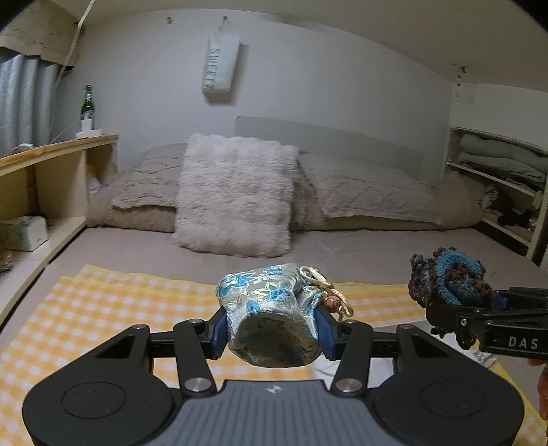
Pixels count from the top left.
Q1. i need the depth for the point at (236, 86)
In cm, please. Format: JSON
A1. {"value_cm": 97.9}

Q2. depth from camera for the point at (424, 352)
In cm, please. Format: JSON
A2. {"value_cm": 8.0}

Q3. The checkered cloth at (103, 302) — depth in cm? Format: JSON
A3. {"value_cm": 44.4}

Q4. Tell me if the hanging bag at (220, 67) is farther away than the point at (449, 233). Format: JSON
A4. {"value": false}

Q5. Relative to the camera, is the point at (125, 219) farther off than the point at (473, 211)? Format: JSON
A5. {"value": false}

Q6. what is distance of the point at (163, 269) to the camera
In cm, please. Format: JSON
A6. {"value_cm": 62.0}

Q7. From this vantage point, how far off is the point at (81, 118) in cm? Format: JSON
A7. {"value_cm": 78.0}

